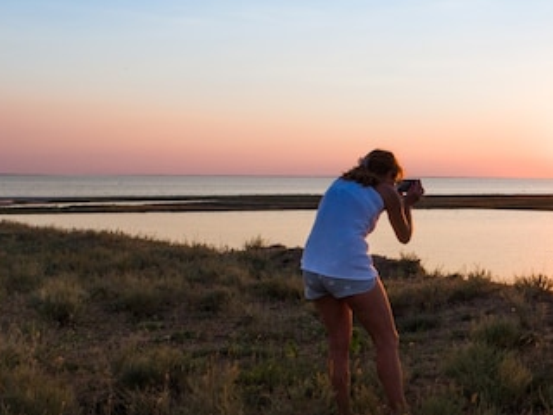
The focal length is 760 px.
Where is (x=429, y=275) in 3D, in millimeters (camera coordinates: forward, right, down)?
(14703, 2999, 1340)

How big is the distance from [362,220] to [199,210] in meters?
56.5

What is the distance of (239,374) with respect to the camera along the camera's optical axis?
263 inches

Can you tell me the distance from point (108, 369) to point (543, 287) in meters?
7.52

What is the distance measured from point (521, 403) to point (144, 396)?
2.94m

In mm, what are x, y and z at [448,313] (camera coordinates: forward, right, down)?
(10221, 2347, 1452)

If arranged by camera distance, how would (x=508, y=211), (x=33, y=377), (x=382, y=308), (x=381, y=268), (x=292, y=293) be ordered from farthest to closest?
(x=508, y=211), (x=381, y=268), (x=292, y=293), (x=33, y=377), (x=382, y=308)

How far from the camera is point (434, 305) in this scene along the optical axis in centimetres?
1090

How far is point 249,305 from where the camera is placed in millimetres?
10974

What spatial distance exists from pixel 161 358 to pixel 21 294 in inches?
228

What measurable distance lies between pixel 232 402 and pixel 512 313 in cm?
514

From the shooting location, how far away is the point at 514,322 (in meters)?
8.41

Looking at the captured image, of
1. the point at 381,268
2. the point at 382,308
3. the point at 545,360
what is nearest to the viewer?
the point at 382,308

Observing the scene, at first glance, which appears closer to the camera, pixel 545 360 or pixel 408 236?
pixel 408 236

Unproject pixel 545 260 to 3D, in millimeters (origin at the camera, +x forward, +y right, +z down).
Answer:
(23108, 8357, 1645)

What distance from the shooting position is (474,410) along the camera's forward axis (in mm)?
5466

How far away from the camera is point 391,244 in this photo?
28.3 m

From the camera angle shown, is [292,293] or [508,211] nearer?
[292,293]

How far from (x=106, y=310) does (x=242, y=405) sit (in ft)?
19.7

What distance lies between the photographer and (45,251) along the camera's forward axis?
721 inches

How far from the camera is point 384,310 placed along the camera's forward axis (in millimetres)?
5074

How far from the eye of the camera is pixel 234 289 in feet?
39.9

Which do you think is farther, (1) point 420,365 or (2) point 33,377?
(1) point 420,365
